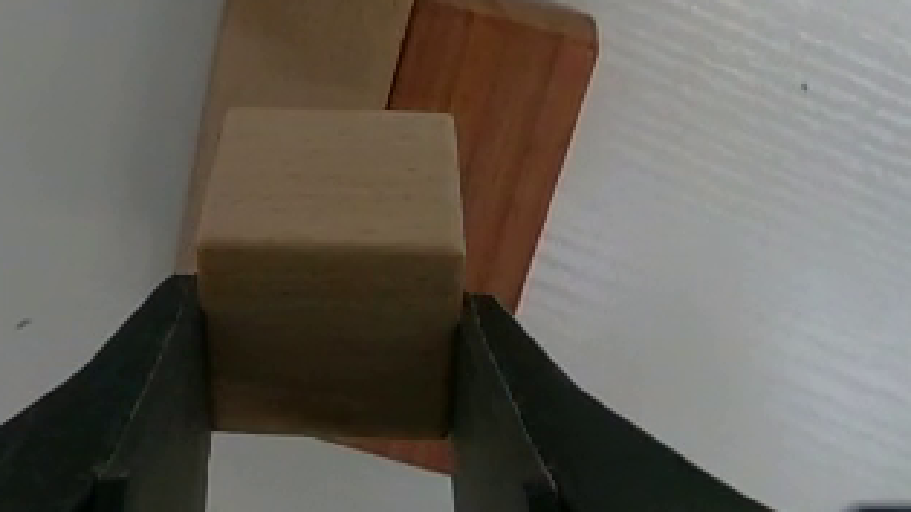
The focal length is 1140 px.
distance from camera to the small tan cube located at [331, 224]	13 centimetres
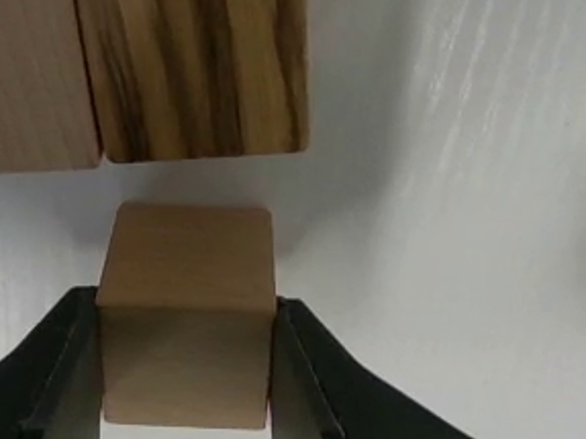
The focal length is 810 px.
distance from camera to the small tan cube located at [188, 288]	13 centimetres
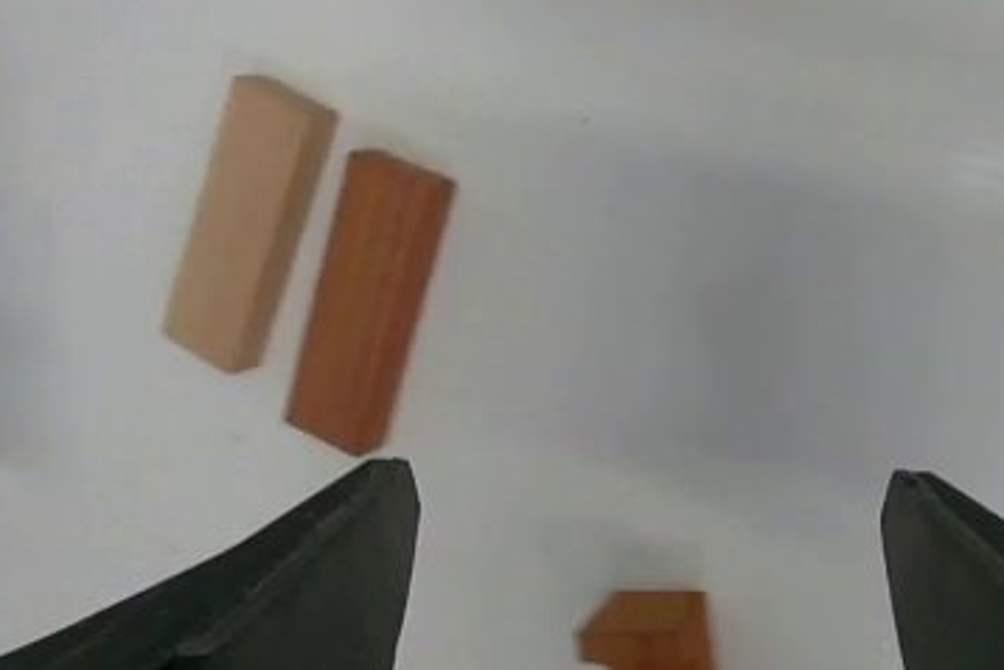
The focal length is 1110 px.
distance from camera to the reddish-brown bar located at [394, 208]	32 centimetres
